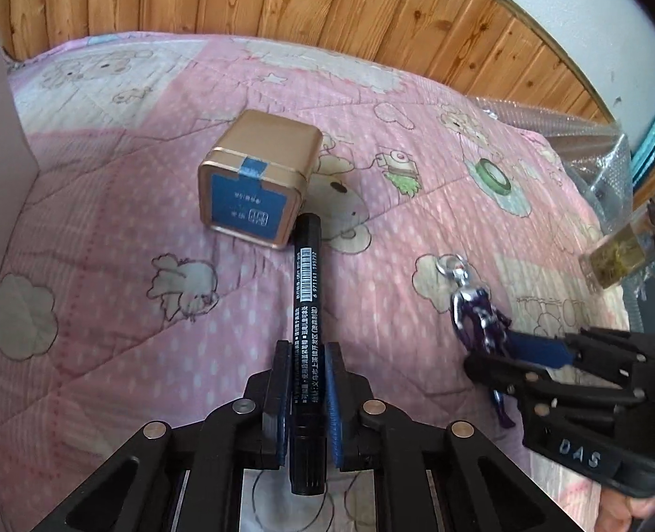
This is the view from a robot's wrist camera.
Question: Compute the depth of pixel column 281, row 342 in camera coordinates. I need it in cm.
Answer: Roughly 11.5 cm.

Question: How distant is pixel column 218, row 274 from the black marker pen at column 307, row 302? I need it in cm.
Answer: Roughly 4.5 cm.

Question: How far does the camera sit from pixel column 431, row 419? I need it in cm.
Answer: Roughly 13.0 cm.

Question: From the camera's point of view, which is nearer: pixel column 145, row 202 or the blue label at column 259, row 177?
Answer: The blue label at column 259, row 177.

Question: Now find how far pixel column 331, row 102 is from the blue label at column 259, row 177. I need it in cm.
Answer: Roughly 18.4 cm.

